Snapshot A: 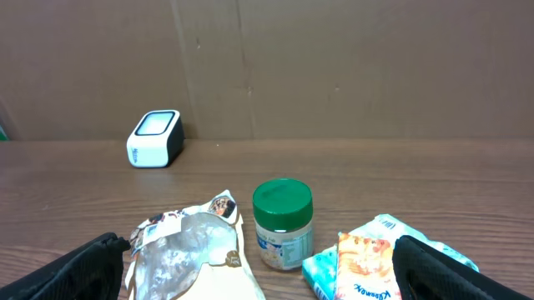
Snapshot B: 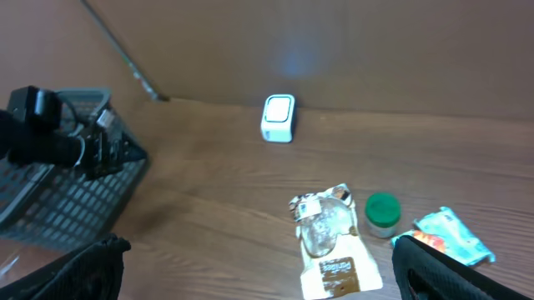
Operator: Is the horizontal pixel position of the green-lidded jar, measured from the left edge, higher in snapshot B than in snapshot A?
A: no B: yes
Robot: B
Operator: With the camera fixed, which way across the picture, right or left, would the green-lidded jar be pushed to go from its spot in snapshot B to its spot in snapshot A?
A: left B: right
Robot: A
